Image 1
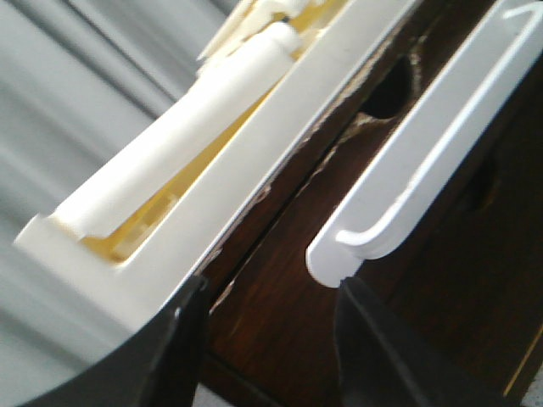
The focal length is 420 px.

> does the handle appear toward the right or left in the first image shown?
right
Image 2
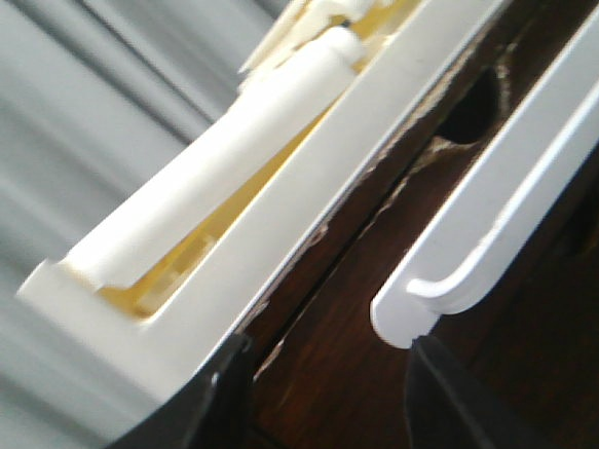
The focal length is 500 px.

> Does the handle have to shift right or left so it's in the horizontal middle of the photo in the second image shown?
left
